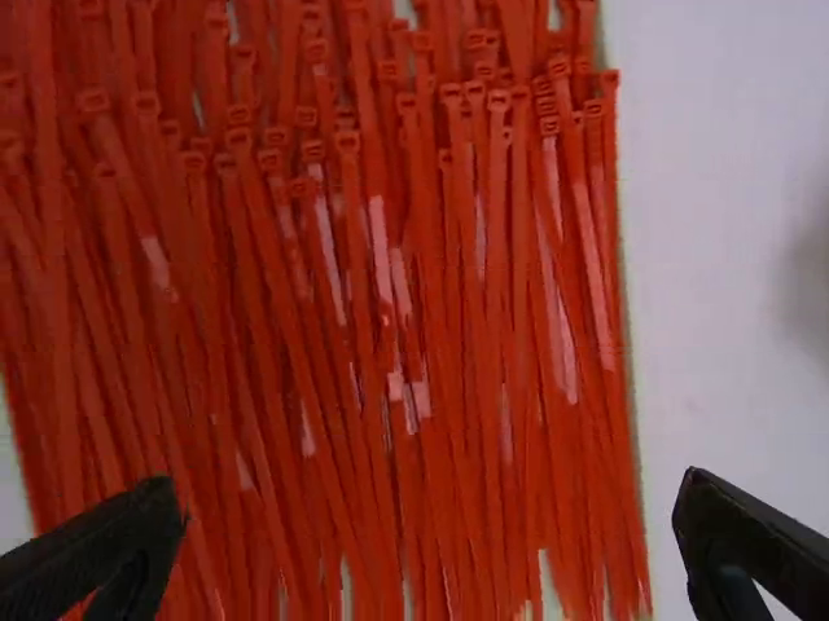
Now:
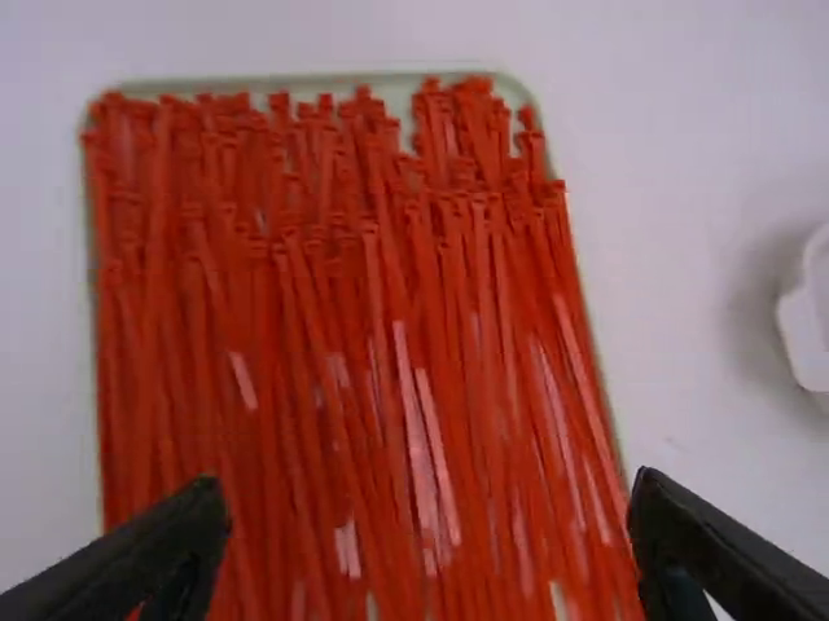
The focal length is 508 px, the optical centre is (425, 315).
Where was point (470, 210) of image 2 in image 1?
[487, 112]
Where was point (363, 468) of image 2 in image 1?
[334, 437]
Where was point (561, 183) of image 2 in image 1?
[614, 73]
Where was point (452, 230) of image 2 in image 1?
[460, 138]
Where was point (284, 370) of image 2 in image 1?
[236, 320]
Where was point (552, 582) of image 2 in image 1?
[542, 550]
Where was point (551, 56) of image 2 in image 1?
out of view
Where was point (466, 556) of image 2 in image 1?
[449, 530]
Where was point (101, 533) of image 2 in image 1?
[25, 506]
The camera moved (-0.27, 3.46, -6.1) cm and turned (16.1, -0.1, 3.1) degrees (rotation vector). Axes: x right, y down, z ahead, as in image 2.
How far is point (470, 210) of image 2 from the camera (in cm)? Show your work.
Same point in image 1: (487, 112)
Lens distortion: small
With the camera's turn undone = (487, 112) rotated by (-16.1, 0.1, -3.1) degrees = (477, 262)
Parallax in y = 262 − 210 = 52 px
Pixels from centre = 262 − 315 = -53 px
Depth = (focal length × move down − pixels from centre × move ahead) ÷ parallax = (508 × 3.46 − (-53) × (-6.1)) ÷ 52 = (1757.68 − 323.3) ÷ 52 = 1434.38 ÷ 52 = 27.6 cm
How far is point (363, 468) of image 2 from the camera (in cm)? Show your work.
Same point in image 1: (334, 437)
Lens distortion: small
With the camera's turn undone = (334, 437) rotated by (-16.1, 0.1, -3.1) degrees = (336, 609)
Parallax in y = 609 − 468 = 141 px
Pixels from centre = 609 − 315 = 294 px
Depth = (focal length × move down − pixels from centre × move ahead) ÷ parallax = (508 × 3.46 − 294 × (-6.1)) ÷ 141 = (1757.68 − (-1793.4)) ÷ 141 = 3551.08 ÷ 141 = 25.2 cm
